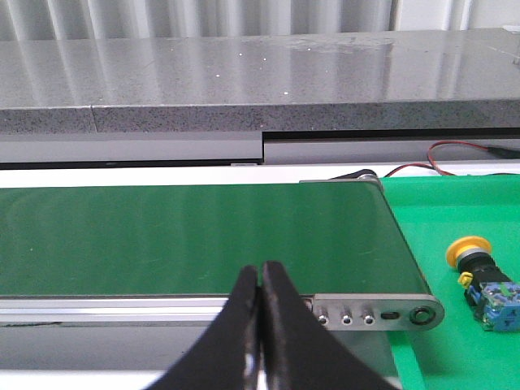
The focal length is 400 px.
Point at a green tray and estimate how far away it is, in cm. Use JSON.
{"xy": [455, 358], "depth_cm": 29.1}
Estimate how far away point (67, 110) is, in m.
0.533
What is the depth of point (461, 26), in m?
0.967
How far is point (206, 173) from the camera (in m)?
0.565
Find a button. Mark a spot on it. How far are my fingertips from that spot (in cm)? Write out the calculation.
Where the fingertips would meet: at (267, 295), depth ≈ 11.7 cm
Button: at (480, 281), depth ≈ 31.8 cm
Ahead = object depth − fingertip depth = 31.8 − 11.7 = 20.1 cm
Right of the fingertips ≈ 17.3 cm
Down from the fingertips ≈ 4.4 cm
Distance = √(ahead² + right² + down²) = √(20.1² + 17.3² + 4.4²) = 26.9 cm
